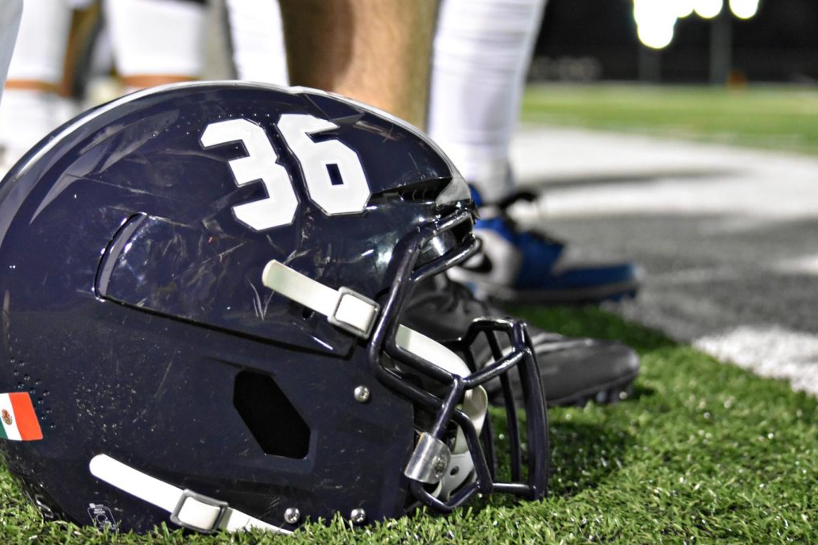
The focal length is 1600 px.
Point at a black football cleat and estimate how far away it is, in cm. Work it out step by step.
Position in the image: (551, 350)
Opposite edges: (412, 299), (631, 388)
Span in the image = sqrt((631 - 412)^2 + (388 - 299)^2) = 236 px
Real span: about 18.5 cm
Distance from the camera = focal length * real span / span in the image = 1600 * 18.5 / 236 = 125.4 cm
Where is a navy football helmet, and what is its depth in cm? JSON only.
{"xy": [234, 321], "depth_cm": 96.3}
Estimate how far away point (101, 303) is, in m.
0.96
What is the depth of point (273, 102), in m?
1.01
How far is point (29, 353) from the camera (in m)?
0.98
